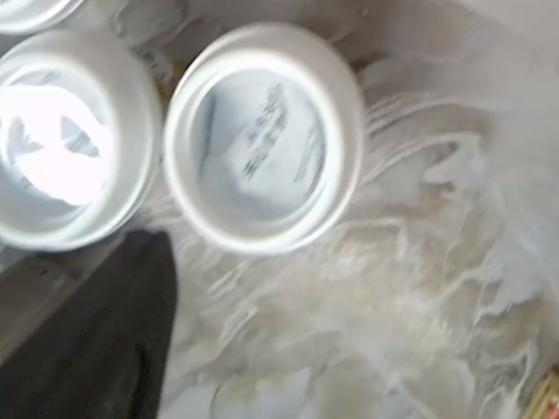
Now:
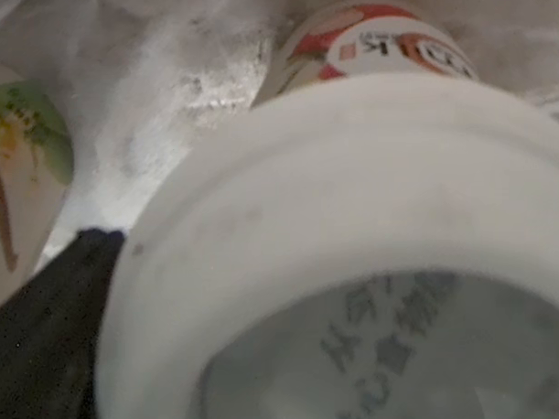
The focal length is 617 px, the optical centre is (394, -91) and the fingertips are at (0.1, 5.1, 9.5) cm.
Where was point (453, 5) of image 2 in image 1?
[384, 40]
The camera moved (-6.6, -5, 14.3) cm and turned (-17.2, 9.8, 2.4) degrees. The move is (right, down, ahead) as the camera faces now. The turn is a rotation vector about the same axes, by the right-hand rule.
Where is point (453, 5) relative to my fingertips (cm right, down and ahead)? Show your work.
Same point in image 1: (384, 40)
Lens distortion: small
With the camera's turn undone = (384, 40) rotated by (17.2, -9.8, -2.4) degrees = (279, -145)
Parallax in x = 279 - 453 = -174 px
Pixels from centre = 279 - 394 = -115 px
Depth = (focal length * move right - pixels from centre * move ahead) / parallax = (617 * (-6.6) - (-115) * 14.3) / (-174) = (-4072.2 - (-1644.5)) / (-174) = -2427.7 / (-174) = 14.0 cm
Right of the camera: about 1.3 cm
Down from the camera: about 2.0 cm
From the fingertips = (right, down, depth) - fingertips = (1.3, 2.0, 14.0) - (0.1, 5.1, 9.5) = (1.2, -3.1, 4.5) cm
Between the fingers? no
